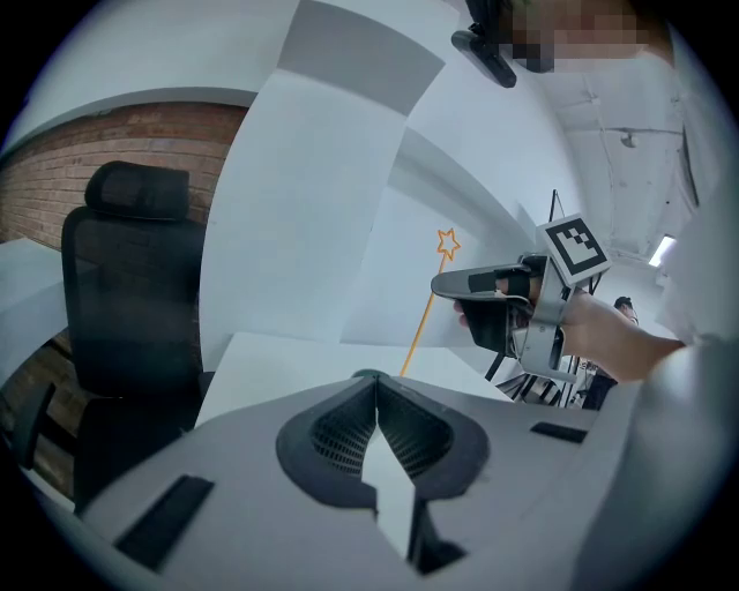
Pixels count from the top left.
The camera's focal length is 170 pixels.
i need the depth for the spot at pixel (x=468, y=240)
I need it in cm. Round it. 84 cm from the camera.
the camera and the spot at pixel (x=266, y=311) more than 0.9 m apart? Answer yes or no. no
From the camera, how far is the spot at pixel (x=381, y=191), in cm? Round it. About 43 cm.
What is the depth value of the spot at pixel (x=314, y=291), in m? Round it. Approximately 0.45 m.
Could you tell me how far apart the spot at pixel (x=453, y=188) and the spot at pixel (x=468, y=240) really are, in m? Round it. They're about 0.28 m apart.
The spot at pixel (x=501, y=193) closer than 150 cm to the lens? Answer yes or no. yes
